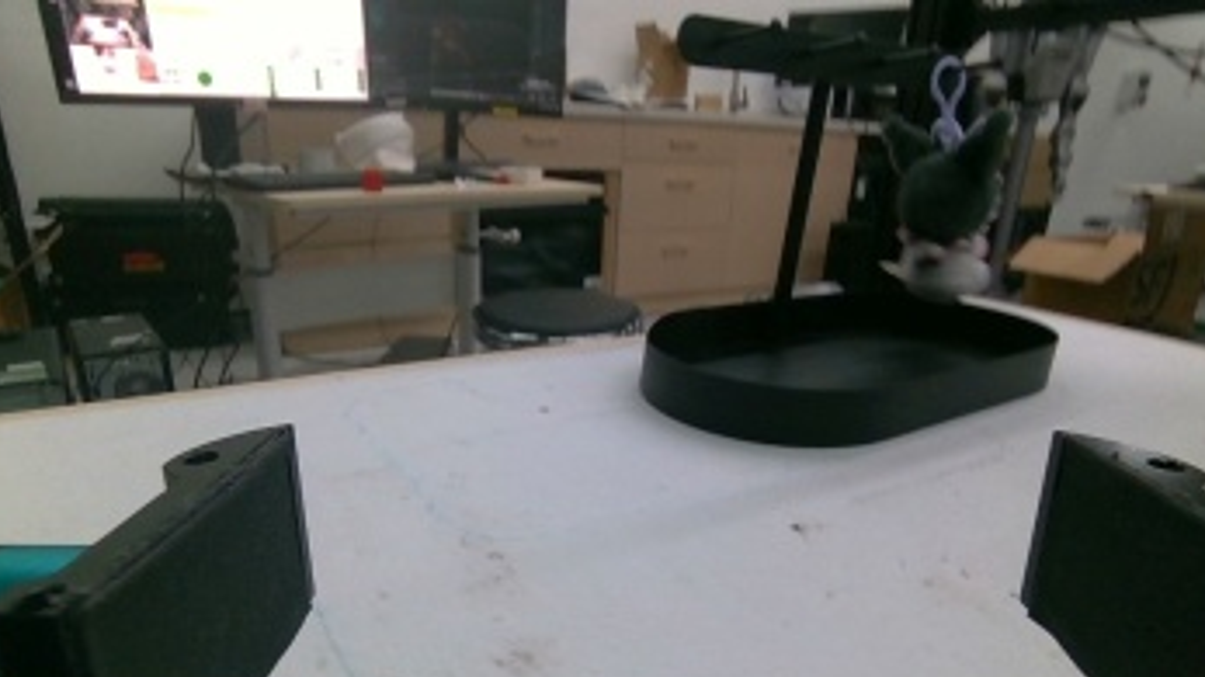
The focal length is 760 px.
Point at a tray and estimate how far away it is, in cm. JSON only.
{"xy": [828, 369], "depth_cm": 47.7}
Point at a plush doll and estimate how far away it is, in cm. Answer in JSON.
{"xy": [949, 175], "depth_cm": 48.0}
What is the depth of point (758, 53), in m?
0.403
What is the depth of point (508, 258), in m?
2.750
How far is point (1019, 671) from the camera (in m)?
0.216
